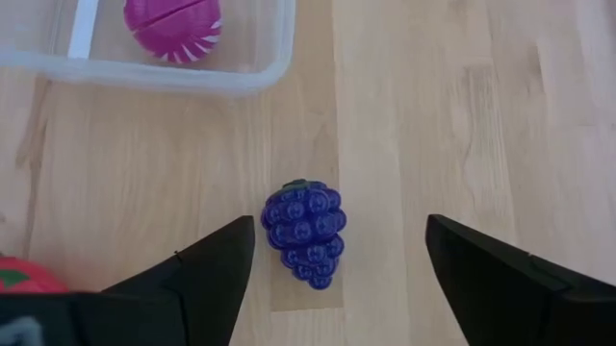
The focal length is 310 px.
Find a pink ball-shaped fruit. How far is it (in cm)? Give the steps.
Pixel: (174, 25)
Opposite edges: (132, 31), (219, 31)
Size in pixels = 219 - 132 = 87 px
Real size: about 4.9 cm
Depth = focal length * real size / size in pixels = 310 * 4.9 / 87 = 17.5 cm
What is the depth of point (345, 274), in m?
0.209
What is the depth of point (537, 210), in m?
0.245
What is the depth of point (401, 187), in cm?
22.7
